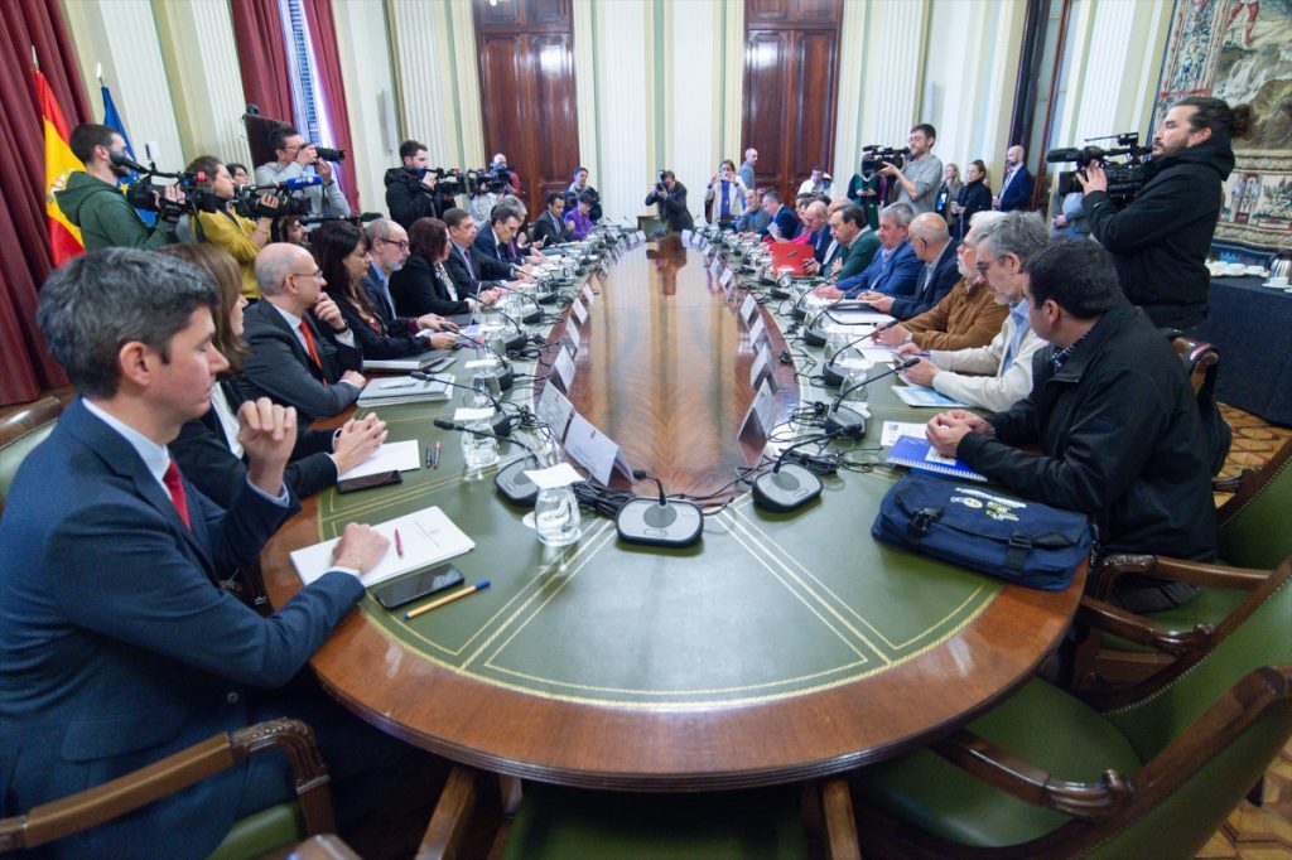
The estimated distance from the notepad @ column 414, row 537 to the microphone on flexible stem @ column 510, row 470 is 1.0 feet.
From point column 104, row 179 to the professional video camera @ column 158, row 201 it is 1.5 feet.
Point column 945, row 526 and point column 534, row 705 sit about 2.7 feet from each other.
The microphone on flexible stem @ column 510, row 470 lies at roughly 6.1 feet from the camera.
The notepad @ column 414, row 537 has a depth from the camera of 5.4 feet.
Along the camera's viewing axis, the professional video camera @ column 158, row 201 is 11.3 feet out.
Point column 713, row 687 lies at roughly 4.2 feet from the camera.
